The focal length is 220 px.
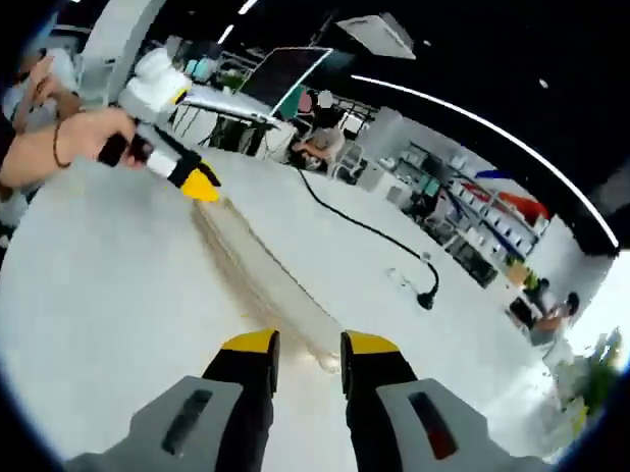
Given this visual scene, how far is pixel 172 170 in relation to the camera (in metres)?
0.185

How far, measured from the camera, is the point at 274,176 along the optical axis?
50.9 centimetres

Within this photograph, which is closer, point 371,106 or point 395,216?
point 395,216

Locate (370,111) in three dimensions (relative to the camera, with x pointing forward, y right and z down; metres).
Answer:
(4.843, 1.469, -3.260)

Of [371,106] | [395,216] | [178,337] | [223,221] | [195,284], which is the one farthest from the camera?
[371,106]

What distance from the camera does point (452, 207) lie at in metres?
3.886

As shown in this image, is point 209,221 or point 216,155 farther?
point 216,155

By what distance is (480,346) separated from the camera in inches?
11.93

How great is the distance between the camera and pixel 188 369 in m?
0.113

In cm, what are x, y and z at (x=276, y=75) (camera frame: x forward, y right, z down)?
(49.3, -10.9, -46.6)

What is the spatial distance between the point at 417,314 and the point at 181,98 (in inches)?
17.87

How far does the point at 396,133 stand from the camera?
182.21 inches

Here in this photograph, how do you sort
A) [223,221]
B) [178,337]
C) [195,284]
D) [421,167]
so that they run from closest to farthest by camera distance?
[178,337] < [195,284] < [223,221] < [421,167]

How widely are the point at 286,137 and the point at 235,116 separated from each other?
144.3 centimetres

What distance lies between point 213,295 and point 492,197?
488.9cm

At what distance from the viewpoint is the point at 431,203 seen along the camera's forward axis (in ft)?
10.893

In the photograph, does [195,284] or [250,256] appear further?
[250,256]

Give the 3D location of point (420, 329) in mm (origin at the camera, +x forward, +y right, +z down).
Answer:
(275, 160, 141)

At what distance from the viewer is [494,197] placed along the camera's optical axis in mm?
3194

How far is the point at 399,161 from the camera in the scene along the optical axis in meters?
4.493

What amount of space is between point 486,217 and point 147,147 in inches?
187.89

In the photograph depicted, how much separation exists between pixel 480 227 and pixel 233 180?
4.610 metres

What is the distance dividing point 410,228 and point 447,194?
163.08 inches
